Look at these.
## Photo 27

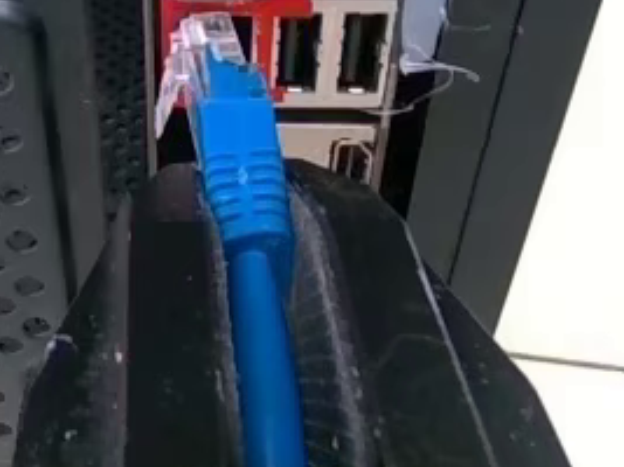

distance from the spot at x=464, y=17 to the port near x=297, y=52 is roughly 2.3 centimeters
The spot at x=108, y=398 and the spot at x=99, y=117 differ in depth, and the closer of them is the spot at x=108, y=398.
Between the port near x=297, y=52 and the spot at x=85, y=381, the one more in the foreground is the spot at x=85, y=381.
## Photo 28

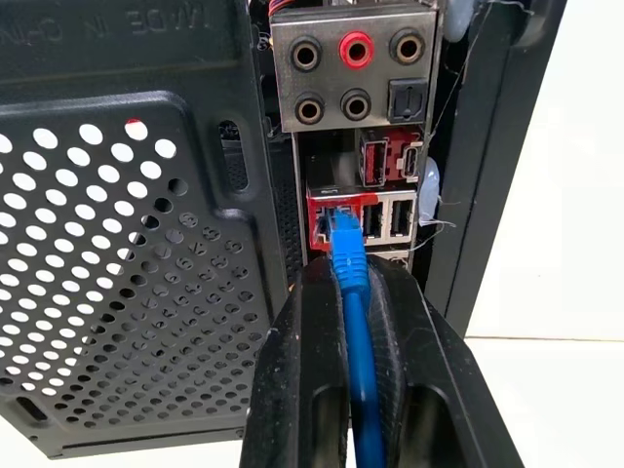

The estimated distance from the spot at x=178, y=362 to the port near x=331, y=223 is 8.2 centimeters.
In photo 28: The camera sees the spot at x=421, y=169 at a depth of 10.8 centimeters.
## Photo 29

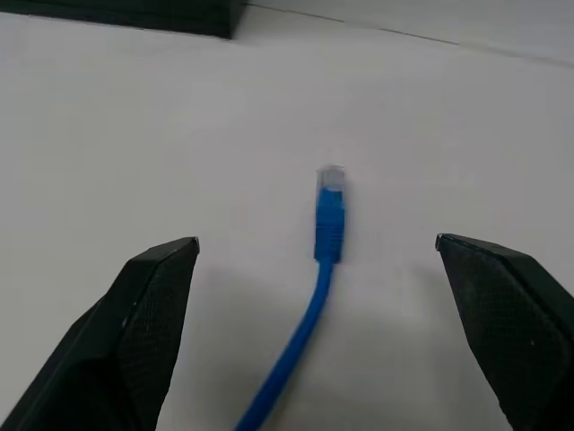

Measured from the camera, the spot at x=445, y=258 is 9.7 centimeters away.
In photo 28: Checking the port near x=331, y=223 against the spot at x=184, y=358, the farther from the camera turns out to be the spot at x=184, y=358.
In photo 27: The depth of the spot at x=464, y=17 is 12.3 centimeters.
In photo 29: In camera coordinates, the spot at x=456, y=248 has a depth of 9.2 centimeters.
